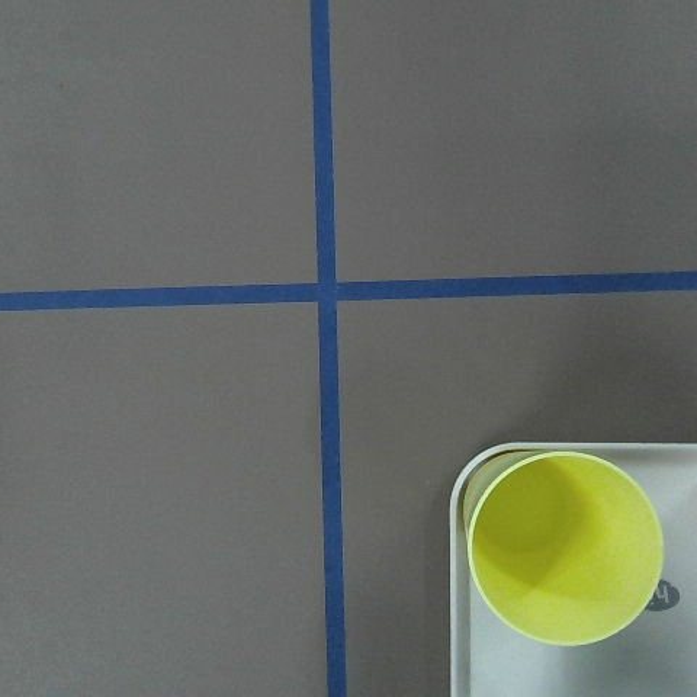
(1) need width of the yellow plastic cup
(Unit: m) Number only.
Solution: 0.093
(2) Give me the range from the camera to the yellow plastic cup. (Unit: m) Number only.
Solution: 0.334
